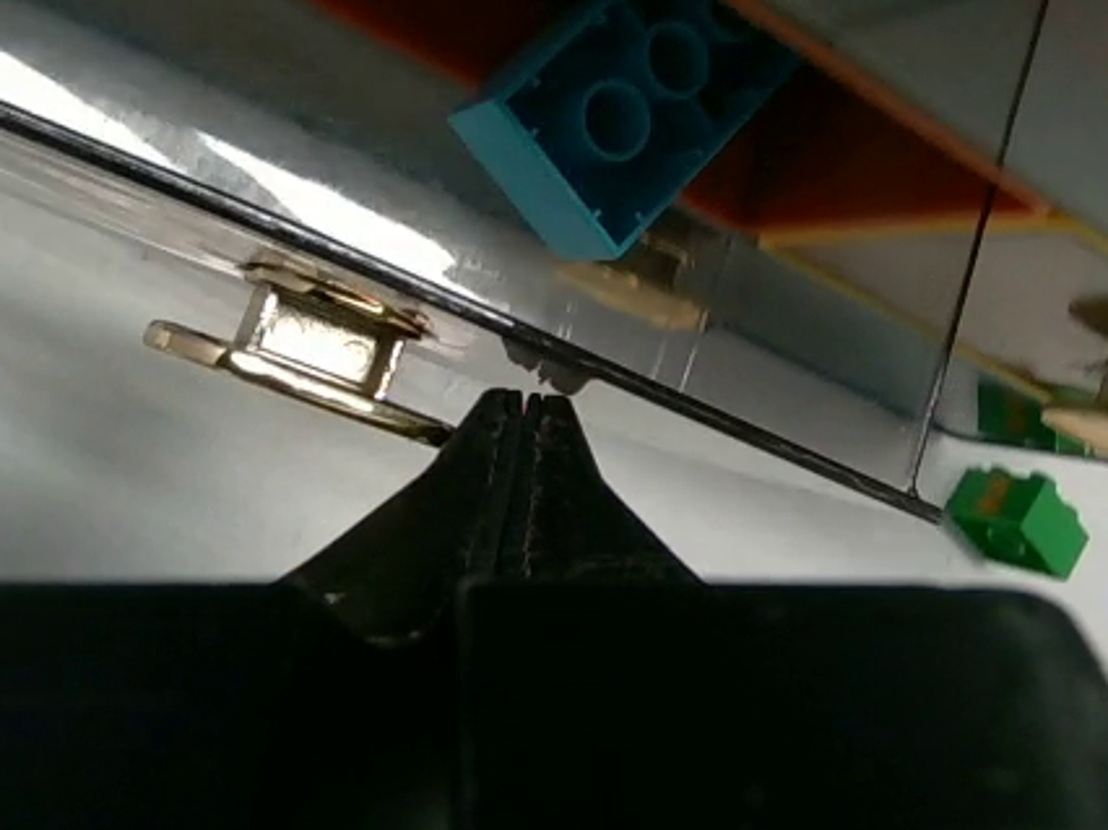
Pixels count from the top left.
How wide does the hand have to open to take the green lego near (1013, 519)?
about 44 mm
